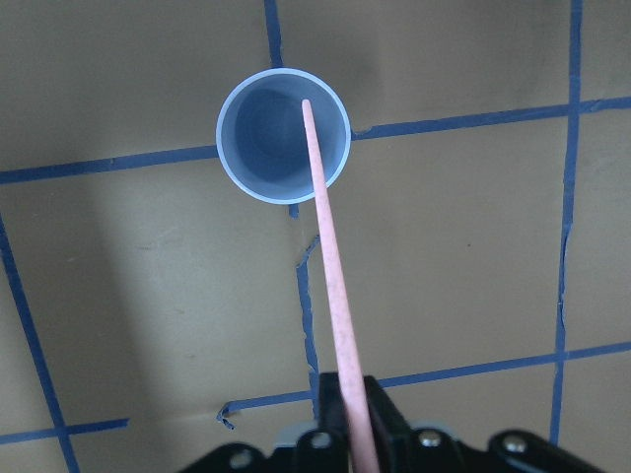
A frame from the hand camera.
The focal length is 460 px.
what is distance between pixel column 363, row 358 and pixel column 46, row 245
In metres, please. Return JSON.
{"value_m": 0.294}
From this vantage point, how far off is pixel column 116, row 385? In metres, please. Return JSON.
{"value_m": 0.420}
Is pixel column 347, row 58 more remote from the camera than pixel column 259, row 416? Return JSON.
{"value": false}
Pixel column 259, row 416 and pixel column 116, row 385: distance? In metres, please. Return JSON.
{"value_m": 0.135}
